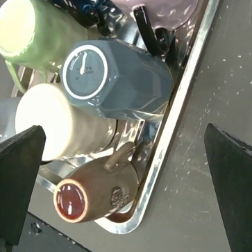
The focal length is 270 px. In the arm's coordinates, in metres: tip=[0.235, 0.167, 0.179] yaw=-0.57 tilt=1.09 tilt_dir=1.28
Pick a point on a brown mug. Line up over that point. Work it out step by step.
Brown mug: pixel (96, 189)
Spot straight below the gripper: (196, 133)
Error right in the image ≈ -0.082 m
Error up in the image ≈ -0.055 m
Image right, in the arm's axes = (cos(yaw), sin(yaw)) = (cos(-0.57), sin(-0.57)) = (0.842, -0.540)
Image up, in the arm's axes = (-sin(yaw), cos(yaw)) = (0.540, 0.842)
Move = error right × image right + error up × image up = -0.082 × (0.842, -0.540) + (-0.055) × (0.540, 0.842) = (-0.099, -0.002) m
New position = tip + move = (0.235, 0.167) + (-0.099, -0.002) = (0.136, 0.165) m
Length of the move = √((-0.099)² + (-0.002)²) = 0.099 m
Already lined up (within 0.02 m)? 0.099 ≥ 0.02, so no
